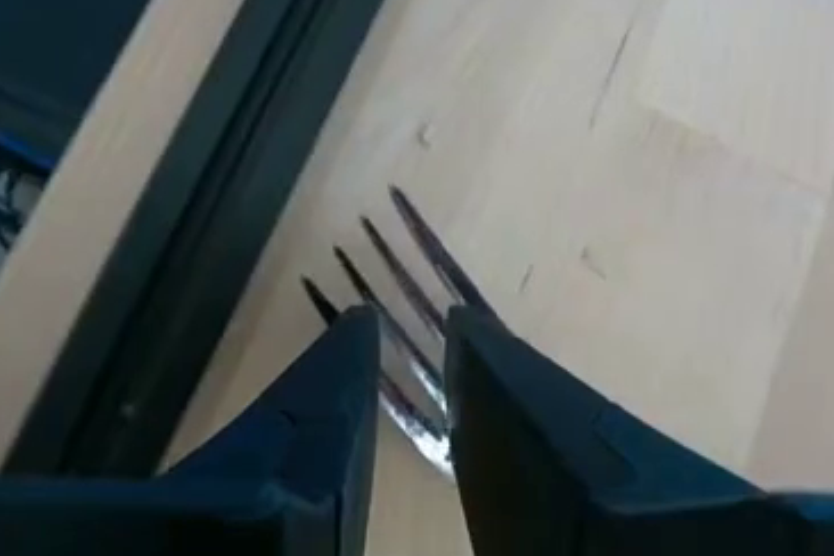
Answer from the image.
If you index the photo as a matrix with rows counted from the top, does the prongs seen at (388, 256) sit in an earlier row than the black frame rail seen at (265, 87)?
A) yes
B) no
B
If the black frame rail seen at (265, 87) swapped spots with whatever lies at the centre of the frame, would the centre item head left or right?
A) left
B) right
A
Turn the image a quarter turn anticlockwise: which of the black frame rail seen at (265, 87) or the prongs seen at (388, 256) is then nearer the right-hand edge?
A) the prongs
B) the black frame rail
A
